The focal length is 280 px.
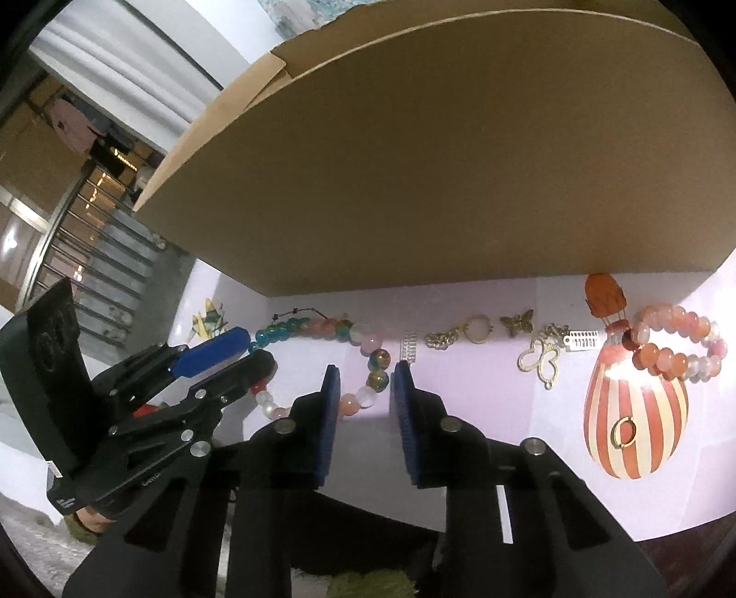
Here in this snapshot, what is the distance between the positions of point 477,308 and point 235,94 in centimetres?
22.3

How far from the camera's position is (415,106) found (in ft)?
0.16

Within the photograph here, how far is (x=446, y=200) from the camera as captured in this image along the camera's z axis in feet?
0.25

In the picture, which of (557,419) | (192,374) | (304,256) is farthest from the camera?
(192,374)

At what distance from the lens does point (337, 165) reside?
70mm

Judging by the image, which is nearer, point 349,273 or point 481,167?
point 481,167

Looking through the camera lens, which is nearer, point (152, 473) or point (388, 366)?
point (152, 473)

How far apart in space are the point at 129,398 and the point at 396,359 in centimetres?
16.4

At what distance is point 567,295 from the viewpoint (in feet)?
0.34

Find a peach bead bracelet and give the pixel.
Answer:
(676,343)

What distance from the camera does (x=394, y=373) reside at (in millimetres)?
122

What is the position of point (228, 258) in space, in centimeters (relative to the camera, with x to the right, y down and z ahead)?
(-7.4, -2.5, 14.0)

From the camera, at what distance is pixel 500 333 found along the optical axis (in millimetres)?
113

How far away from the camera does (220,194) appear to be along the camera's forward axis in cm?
8.6

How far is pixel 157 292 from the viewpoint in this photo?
1589mm

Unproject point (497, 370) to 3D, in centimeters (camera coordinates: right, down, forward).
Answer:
(5.5, 2.8, 10.8)

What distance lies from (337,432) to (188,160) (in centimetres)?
13.3

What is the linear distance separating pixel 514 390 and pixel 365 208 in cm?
9.1
